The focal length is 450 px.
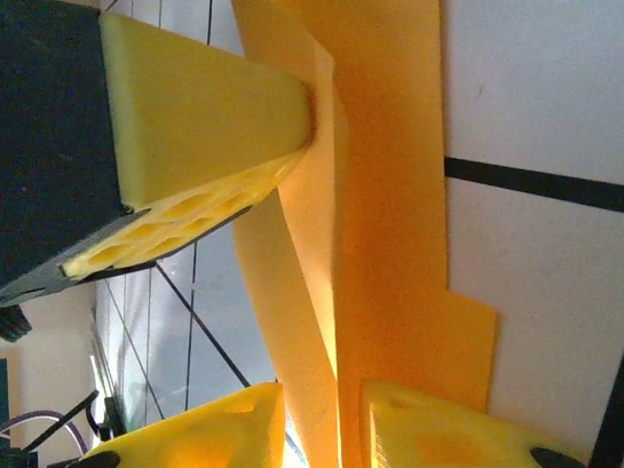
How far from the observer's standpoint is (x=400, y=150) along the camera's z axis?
0.103 m

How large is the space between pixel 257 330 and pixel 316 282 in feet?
0.243

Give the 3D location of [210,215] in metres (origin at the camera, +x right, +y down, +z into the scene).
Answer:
(-0.025, -0.004, 0.110)

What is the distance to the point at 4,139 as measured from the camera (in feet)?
0.271

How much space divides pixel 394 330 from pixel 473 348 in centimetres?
2.0

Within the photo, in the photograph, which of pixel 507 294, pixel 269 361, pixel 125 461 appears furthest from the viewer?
pixel 269 361

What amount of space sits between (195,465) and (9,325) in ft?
0.340

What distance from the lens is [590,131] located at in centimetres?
6.9

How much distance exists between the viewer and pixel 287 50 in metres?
0.105

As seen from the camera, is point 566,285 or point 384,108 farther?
point 384,108

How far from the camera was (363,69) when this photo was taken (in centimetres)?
11.1

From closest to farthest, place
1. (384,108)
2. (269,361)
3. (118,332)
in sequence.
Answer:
(384,108) → (269,361) → (118,332)

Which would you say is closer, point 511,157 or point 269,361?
point 511,157

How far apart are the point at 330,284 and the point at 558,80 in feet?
0.195

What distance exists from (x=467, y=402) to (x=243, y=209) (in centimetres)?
7.2

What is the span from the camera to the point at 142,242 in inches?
3.99

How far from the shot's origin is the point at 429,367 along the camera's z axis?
9.6 centimetres

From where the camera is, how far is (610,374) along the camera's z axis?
0.221ft

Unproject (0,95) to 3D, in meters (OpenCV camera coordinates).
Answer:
(-0.057, -0.025, 0.082)

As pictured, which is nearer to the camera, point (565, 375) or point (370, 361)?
point (565, 375)

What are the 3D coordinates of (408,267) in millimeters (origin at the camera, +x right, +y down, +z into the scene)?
(22, 7, 101)

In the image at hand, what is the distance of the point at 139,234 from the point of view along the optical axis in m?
0.095

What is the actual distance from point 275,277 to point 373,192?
52 mm
